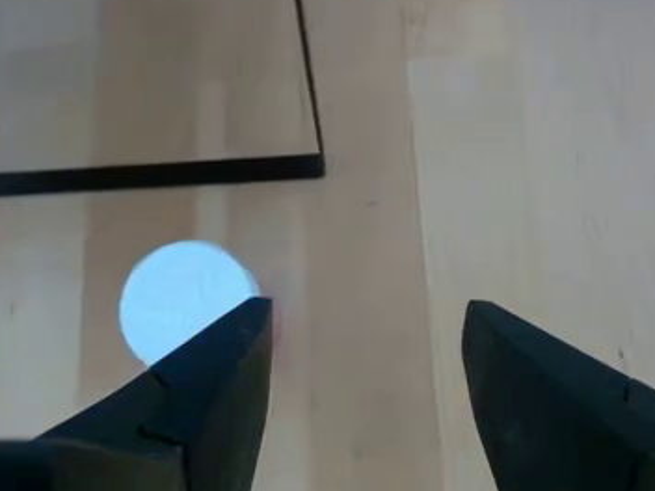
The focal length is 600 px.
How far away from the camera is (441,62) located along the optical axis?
265 millimetres

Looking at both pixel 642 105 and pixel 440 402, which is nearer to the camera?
pixel 440 402

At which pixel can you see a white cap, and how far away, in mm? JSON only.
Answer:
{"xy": [187, 296], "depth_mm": 167}

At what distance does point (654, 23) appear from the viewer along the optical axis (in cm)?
27.1

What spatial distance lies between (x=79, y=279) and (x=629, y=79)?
0.25 metres

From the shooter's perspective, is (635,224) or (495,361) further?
(635,224)

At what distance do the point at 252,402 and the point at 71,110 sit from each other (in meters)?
0.21

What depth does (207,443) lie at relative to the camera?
0.07 m

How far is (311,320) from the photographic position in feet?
0.79

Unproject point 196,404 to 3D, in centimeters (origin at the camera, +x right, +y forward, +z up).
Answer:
(-1.5, 6.7, -1.8)

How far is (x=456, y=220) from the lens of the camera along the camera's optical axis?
0.25m

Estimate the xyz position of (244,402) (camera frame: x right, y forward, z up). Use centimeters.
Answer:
(-1.1, 8.3, -2.1)

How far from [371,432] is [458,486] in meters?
0.04

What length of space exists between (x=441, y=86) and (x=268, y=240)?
10.1 cm

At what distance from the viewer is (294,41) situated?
0.27 metres

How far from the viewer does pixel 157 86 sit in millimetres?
260

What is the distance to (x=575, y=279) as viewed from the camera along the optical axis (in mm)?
246

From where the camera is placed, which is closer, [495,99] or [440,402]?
[440,402]
